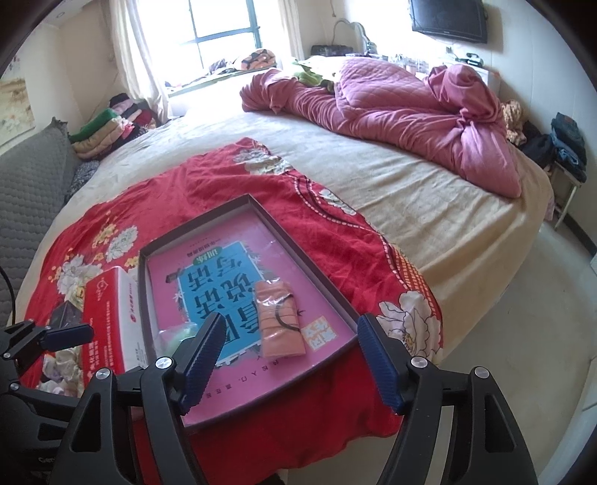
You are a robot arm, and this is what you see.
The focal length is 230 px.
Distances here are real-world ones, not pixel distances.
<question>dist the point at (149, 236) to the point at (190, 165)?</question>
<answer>approximately 28.0 cm</answer>
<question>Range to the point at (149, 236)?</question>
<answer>approximately 41.4 cm</answer>
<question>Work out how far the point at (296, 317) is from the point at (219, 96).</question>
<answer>approximately 295.2 cm</answer>
